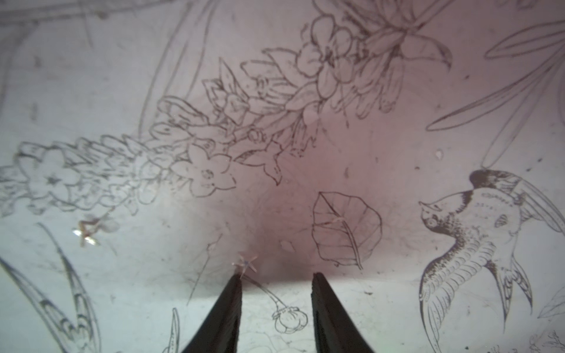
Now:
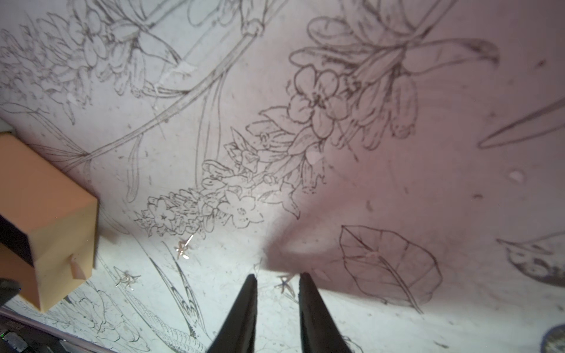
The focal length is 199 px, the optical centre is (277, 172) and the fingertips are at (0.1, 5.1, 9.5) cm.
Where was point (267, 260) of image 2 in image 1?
[228, 237]
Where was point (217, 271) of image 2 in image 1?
[145, 261]
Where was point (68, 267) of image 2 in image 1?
out of view
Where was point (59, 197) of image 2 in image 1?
out of view
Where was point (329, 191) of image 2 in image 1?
[316, 156]
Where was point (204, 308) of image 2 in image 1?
[106, 321]
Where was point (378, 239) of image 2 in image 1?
[346, 204]
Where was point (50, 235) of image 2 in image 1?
out of view
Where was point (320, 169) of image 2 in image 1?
[314, 131]
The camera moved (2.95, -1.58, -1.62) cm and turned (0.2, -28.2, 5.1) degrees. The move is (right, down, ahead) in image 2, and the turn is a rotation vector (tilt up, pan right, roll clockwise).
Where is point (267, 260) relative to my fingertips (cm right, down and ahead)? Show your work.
In image 1: (228, 237)
Lens distortion: small
With the camera's turn undone = (228, 237) rotated by (-0.2, 28.2, -5.1) degrees = (334, 238)
Parallax in x = 334 - 267 = 67 px
Pixels from centre = 334 - 277 = 57 px
Depth = (focal length * move right - pixels from centre * move ahead) / parallax = (199 * 2.95 - 57 * (-1.62)) / 67 = (587.05 - (-92.34)) / 67 = 679.39 / 67 = 10.1 cm
Right of the camera: about -0.5 cm
Down from the camera: about 4.2 cm
Offset = (right, down, depth) - fingertips = (-0.5, 4.2, 10.1) - (0.1, 5.1, 9.5) = (-0.6, -0.9, 0.6) cm
Is that point where the fingertips would close? maybe
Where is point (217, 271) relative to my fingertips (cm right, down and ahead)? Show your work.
In image 1: (145, 261)
Lens distortion: small
With the camera's turn undone = (145, 261) rotated by (-0.2, 28.2, -5.1) degrees = (265, 253)
Parallax in x = 265 - 217 = 48 px
Pixels from centre = 265 - 277 = -12 px
Depth = (focal length * move right - pixels from centre * move ahead) / parallax = (199 * 2.95 - (-12) * (-1.62)) / 48 = (587.05 - 19.44) / 48 = 567.61 / 48 = 11.8 cm
Right of the camera: about -3.6 cm
Down from the camera: about 5.5 cm
Offset = (right, down, depth) - fingertips = (-3.6, 5.5, 11.8) - (0.1, 5.1, 9.5) = (-3.7, 0.4, 2.3) cm
Is that point where the fingertips would close? no
